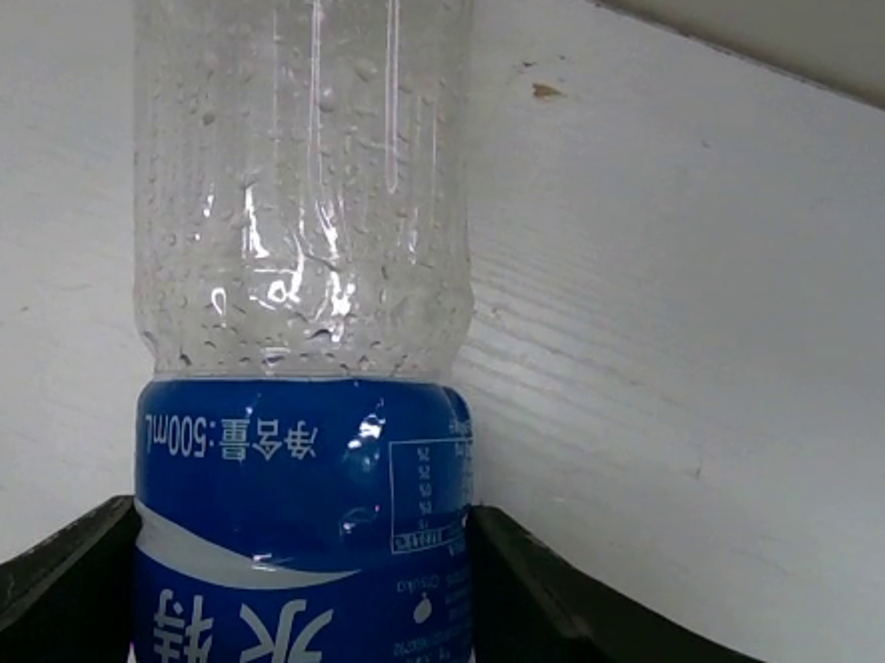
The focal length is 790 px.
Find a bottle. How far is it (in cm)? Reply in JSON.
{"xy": [304, 266], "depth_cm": 13.4}
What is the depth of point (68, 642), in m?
0.107
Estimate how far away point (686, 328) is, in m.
0.165
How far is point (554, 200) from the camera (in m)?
0.166
